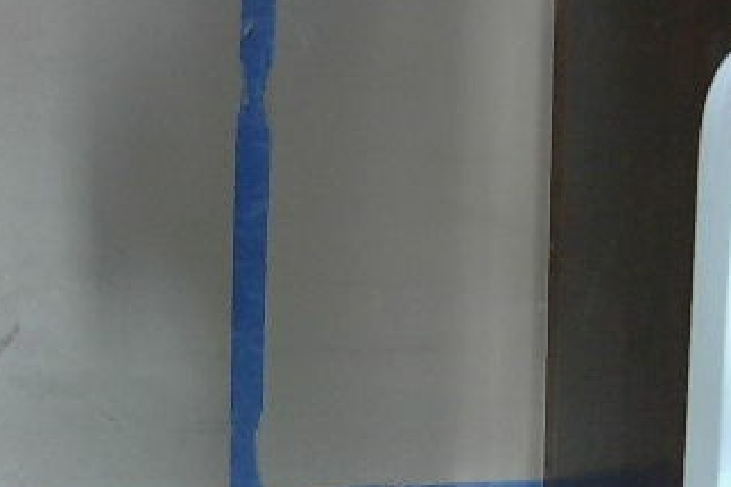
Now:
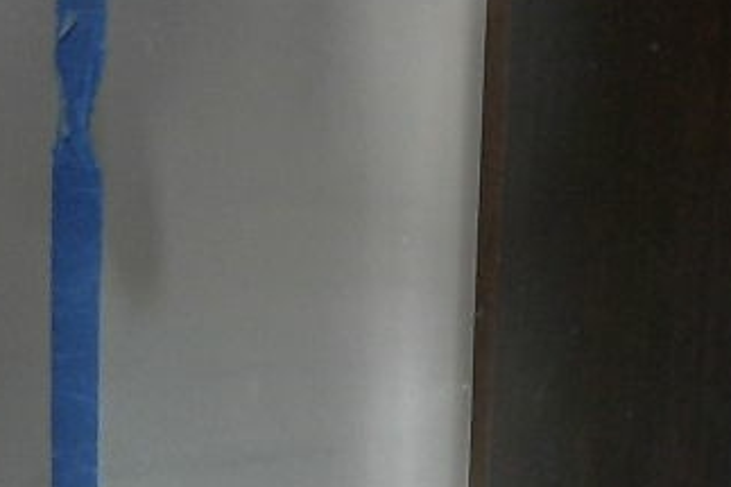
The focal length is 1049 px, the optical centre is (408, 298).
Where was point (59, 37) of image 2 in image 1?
[243, 36]
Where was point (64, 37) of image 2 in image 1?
[246, 36]
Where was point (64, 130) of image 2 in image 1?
[245, 101]
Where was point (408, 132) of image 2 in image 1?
[495, 105]
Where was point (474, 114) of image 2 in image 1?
[546, 91]
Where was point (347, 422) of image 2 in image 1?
[448, 327]
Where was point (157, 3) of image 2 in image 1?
[310, 11]
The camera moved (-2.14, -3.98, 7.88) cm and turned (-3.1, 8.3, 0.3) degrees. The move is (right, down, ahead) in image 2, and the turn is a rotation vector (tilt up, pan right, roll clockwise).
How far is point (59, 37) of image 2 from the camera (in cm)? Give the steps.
In image 1: (243, 36)
Lens distortion: small
Without the rotation = (243, 36) rotated by (3.1, -8.3, -0.3) degrees = (77, -34)
Shift in y = -34 - 37 = -71 px
Pixels from centre = -34 - 298 = -332 px
Depth = (focal length × move down - pixels from centre × move ahead) / shift = (1049 × (-3.98) - (-332) × 7.88) / (-71) = (-4175.02 - (-2616.16)) / (-71) = -1558.86 / (-71) = 22.0 cm
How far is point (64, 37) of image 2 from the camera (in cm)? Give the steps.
In image 1: (246, 36)
Lens distortion: small
Without the rotation = (246, 36) rotated by (3.1, -8.3, -0.3) degrees = (80, -34)
Shift in y = -34 - 37 = -71 px
Pixels from centre = -34 - 298 = -332 px
Depth = (focal length × move down - pixels from centre × move ahead) / shift = (1049 × (-3.98) - (-332) × 7.88) / (-71) = (-4175.02 - (-2616.16)) / (-71) = -1558.86 / (-71) = 22.0 cm
